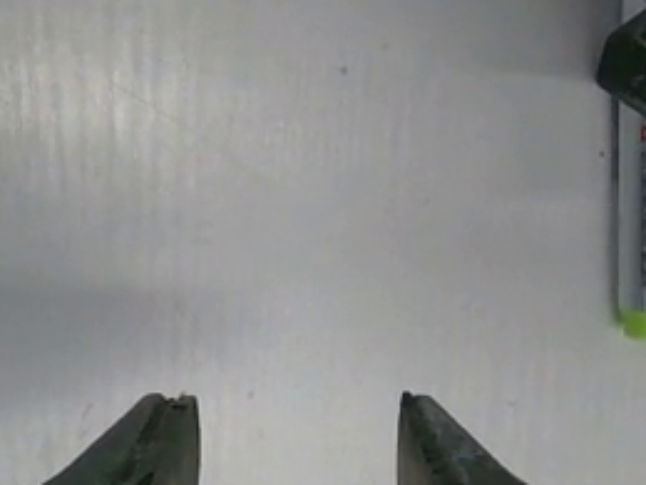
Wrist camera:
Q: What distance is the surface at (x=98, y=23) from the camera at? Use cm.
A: 18.5 cm
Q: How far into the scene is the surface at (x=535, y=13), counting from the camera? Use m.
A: 0.224 m
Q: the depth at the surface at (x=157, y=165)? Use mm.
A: 194 mm
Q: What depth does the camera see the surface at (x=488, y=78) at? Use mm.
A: 222 mm
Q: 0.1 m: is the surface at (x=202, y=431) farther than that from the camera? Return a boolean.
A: true
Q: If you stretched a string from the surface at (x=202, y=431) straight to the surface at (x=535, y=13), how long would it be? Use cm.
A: 11.9 cm
